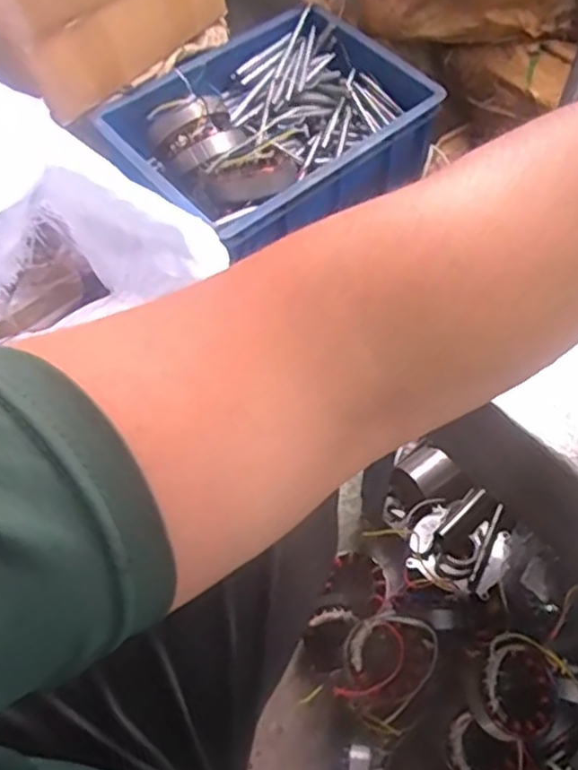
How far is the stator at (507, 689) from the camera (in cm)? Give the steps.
Opposite edges: (509, 631), (509, 743)
Physical size ≈ 11.3 cm
Size in the image = 743 - 631 = 112 px
Focal length ≈ 690 px
Depth = focal length * physical size / size in the image = 690 * 11.3 / 112 = 69.6 cm
